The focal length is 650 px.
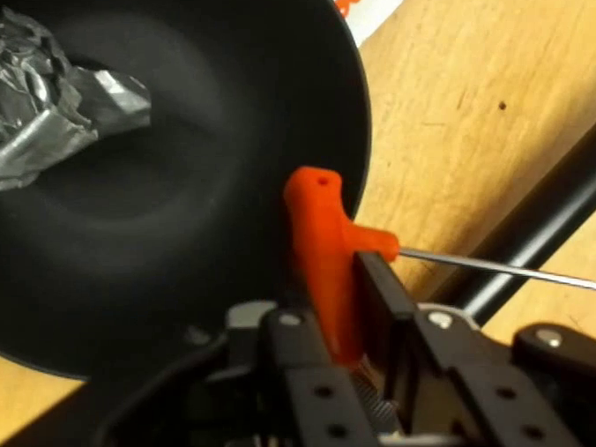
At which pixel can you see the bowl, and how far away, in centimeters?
(173,162), 28.3 centimeters

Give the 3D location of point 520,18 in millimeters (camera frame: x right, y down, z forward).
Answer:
(107, -100, 329)

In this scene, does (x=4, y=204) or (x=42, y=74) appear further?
(x=4, y=204)

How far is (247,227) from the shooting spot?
0.946ft

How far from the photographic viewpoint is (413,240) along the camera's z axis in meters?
0.35

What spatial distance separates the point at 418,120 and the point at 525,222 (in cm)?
7.1

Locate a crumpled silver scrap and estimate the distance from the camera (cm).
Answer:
(13,114), 22.1 cm

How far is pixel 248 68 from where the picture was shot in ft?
0.89

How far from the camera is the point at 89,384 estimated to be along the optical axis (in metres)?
0.10

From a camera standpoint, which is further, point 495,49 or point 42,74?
point 495,49

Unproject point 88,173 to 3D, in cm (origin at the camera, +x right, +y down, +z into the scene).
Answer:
(-9.0, -2.2, 27.0)

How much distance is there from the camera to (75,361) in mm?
237

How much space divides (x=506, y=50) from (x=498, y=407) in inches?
10.56

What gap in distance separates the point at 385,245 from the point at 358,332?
1.14 inches

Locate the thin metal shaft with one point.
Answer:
(517, 271)

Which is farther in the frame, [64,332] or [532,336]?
[64,332]

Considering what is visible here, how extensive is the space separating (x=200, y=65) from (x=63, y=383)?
0.549 feet

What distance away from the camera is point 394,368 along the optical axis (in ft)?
0.47

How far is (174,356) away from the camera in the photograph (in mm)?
113

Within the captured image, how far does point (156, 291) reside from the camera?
0.28 metres
